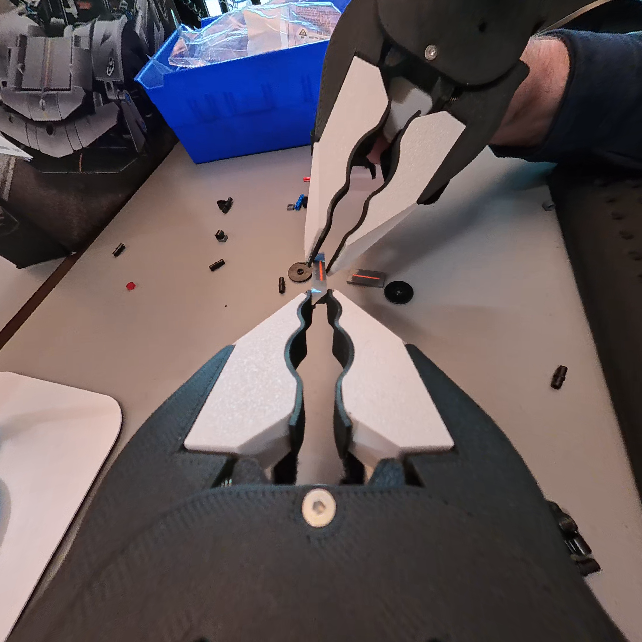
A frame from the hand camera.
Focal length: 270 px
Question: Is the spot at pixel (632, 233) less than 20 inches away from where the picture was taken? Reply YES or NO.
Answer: YES

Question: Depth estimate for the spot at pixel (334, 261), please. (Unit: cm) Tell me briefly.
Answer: The distance between the lens and the spot at pixel (334, 261) is 16.2 centimeters.

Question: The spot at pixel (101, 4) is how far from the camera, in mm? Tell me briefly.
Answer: From where the picture was taken, the spot at pixel (101, 4) is about 307 millimeters away.

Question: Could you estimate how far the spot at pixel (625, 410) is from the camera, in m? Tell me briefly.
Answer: Seen from the camera, the spot at pixel (625, 410) lies at a depth of 0.160 meters.

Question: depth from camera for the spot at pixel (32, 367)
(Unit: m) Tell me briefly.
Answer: The spot at pixel (32, 367) is at a depth of 0.245 meters.

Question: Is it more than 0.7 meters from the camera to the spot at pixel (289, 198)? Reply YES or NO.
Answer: NO

